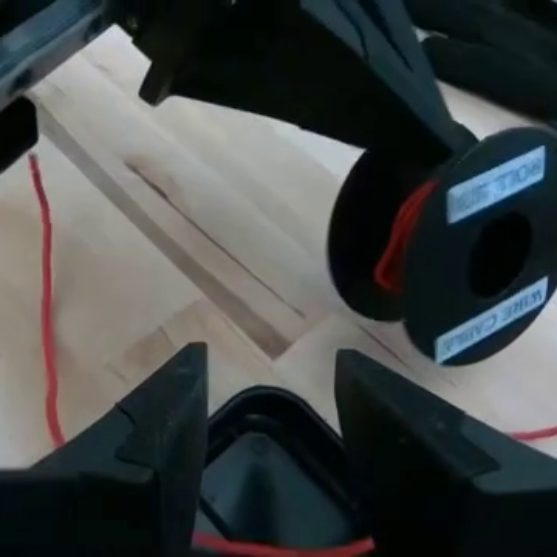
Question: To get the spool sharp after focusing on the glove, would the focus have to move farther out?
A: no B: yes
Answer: A

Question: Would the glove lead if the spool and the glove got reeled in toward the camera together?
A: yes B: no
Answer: B

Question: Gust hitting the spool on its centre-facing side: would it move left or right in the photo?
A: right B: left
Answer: A

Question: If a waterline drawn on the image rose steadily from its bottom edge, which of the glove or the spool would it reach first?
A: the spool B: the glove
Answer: A

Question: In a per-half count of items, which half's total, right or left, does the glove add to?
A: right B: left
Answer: A

